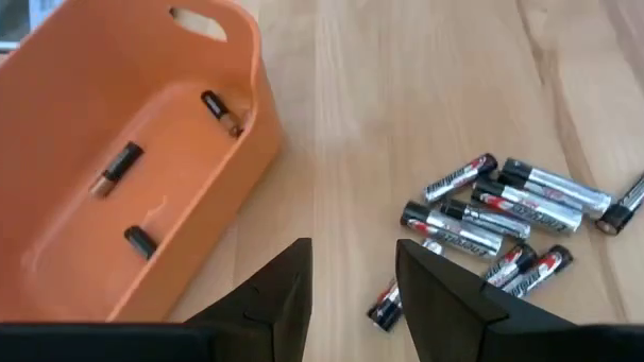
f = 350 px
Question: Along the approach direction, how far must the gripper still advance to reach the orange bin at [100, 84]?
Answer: Approximately 14.8 centimetres.

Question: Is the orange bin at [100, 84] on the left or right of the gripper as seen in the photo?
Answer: Left.

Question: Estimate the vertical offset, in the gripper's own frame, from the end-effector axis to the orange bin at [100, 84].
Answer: Up by 4.7 centimetres.

